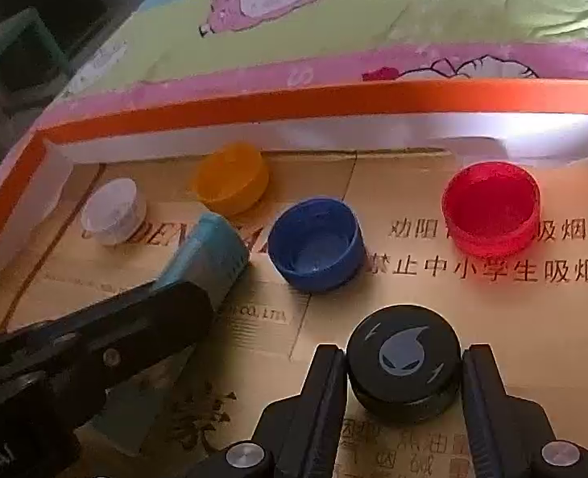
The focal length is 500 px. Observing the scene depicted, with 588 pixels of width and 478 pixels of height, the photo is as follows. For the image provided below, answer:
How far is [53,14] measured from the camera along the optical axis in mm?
2219

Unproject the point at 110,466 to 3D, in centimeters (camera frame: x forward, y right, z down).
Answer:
(14.6, -6.5, 7.4)

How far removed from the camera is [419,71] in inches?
8.34

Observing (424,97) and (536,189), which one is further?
(424,97)

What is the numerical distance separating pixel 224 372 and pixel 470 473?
0.258 feet

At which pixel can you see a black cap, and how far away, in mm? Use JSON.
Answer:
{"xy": [405, 361], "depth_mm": 117}

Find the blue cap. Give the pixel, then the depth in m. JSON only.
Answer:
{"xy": [313, 243], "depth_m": 0.161}

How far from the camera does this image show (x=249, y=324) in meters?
0.158

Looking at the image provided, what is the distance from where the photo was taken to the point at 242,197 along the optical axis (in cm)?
18.9

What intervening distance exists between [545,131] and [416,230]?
0.055 m

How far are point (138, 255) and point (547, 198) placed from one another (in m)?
0.157

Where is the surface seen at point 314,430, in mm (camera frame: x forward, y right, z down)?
(90, 3, 36)

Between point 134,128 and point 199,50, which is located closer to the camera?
point 134,128

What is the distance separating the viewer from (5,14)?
1.976 m

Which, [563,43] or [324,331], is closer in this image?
[324,331]

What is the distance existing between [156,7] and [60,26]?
2.376 meters

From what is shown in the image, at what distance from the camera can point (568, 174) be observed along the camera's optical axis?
144mm

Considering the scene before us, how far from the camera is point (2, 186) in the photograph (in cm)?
23.7

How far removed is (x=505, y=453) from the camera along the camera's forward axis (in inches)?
2.95
